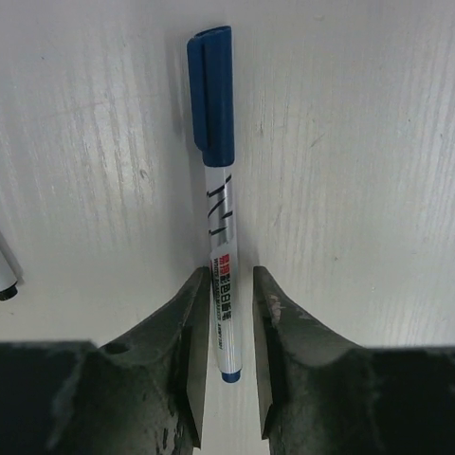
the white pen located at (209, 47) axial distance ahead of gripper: 2.8 cm.
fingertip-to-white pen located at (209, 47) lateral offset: 0.5 cm to the left.
